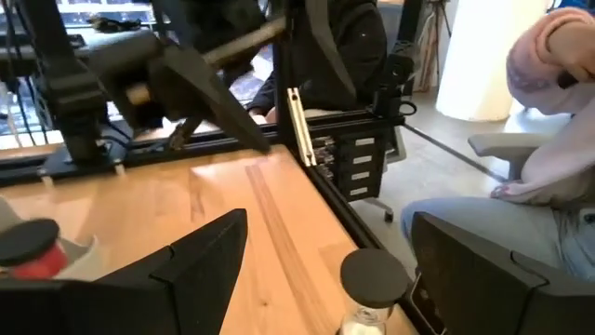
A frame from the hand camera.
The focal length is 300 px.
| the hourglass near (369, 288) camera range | 196 mm |
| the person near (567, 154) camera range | 610 mm |
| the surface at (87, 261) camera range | 251 mm |
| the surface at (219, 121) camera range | 187 mm |
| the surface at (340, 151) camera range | 661 mm |
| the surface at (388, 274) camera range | 206 mm |
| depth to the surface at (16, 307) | 36 mm |
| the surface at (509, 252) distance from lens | 73 mm |
